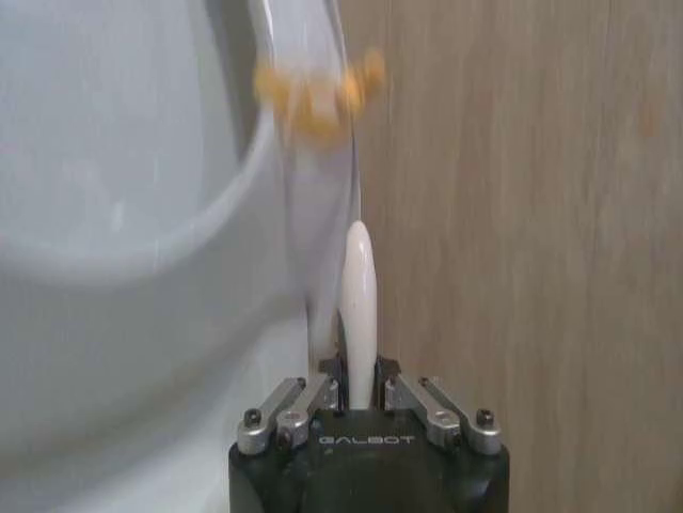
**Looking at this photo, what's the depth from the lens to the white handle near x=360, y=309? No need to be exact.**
I'd estimate 19 cm.

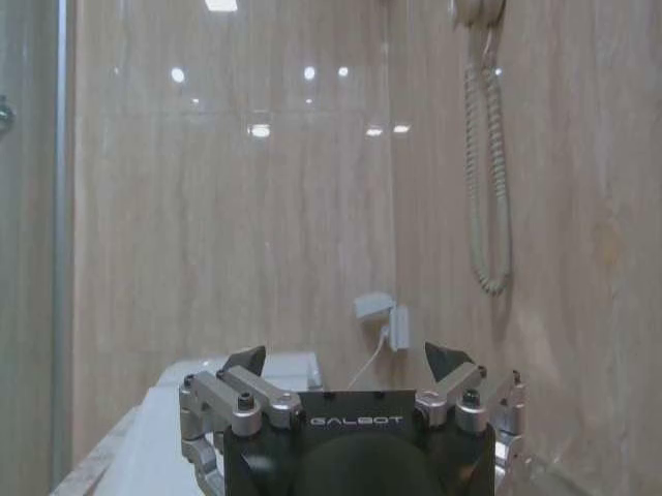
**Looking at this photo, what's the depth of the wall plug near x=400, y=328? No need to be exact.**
I'd estimate 95 cm.

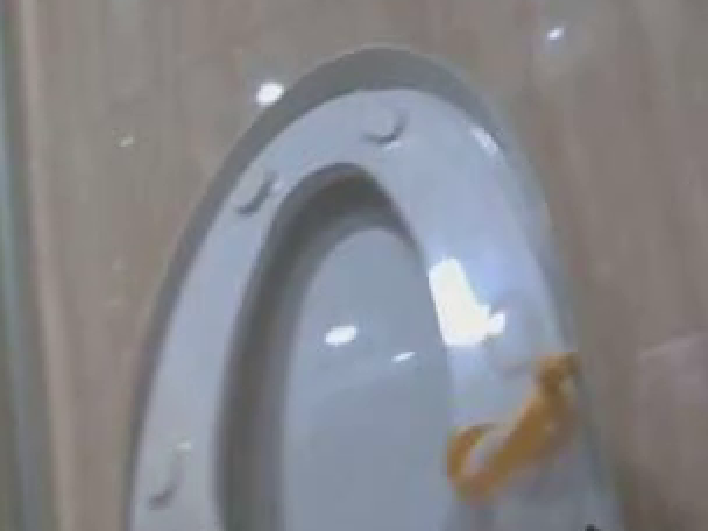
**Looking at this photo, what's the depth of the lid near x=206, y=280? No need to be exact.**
I'd estimate 68 cm.

